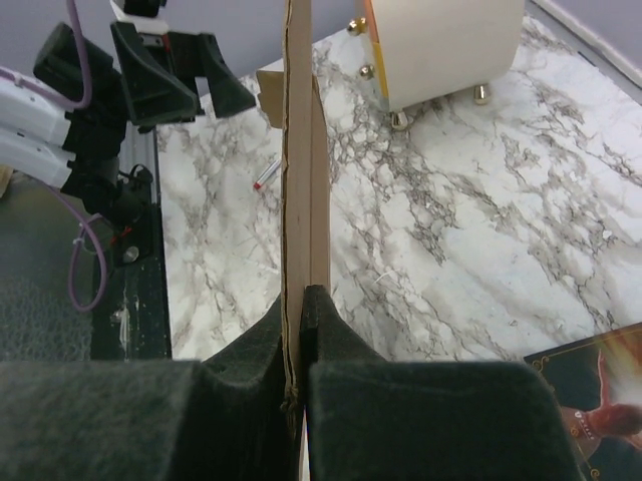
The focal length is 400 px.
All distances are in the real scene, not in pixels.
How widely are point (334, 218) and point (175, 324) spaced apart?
0.891 ft

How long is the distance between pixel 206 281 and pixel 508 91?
529 millimetres

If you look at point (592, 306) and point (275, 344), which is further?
point (592, 306)

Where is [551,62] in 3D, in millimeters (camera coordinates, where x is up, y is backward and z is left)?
(271, -588, -344)

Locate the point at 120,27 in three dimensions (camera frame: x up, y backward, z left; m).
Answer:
(0.213, -0.387, 0.201)

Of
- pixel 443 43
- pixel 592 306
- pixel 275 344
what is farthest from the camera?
pixel 443 43

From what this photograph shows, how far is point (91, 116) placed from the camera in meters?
0.485

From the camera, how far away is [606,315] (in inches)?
15.95

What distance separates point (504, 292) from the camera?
1.467 feet

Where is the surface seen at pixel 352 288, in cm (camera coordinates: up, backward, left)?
(-5.8, -50.4, -3.8)

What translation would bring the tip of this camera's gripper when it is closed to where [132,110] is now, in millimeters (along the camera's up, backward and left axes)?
(155, -258, 191)

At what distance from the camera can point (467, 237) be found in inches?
19.34

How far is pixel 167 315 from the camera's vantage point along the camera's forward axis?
1.877ft

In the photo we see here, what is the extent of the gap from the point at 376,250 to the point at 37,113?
445mm

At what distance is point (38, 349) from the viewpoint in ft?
2.000

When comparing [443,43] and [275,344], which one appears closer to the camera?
[275,344]

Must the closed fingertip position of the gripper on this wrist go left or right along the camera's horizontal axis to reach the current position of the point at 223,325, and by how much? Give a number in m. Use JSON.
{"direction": "left", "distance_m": 0.128}

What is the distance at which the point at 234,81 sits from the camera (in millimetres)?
454

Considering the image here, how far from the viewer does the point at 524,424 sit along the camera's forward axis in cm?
3.1

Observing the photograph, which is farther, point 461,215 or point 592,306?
point 461,215

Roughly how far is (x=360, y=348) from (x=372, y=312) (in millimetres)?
404

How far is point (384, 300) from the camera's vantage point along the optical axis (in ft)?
1.590

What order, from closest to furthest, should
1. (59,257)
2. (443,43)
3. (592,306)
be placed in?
1. (592,306)
2. (443,43)
3. (59,257)

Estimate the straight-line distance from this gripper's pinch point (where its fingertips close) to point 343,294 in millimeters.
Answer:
360

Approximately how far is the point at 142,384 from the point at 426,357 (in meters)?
0.441

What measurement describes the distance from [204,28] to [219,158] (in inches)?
10.51

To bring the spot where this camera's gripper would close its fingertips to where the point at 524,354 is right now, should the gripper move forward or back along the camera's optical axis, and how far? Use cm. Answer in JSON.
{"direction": "forward", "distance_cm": 26.1}
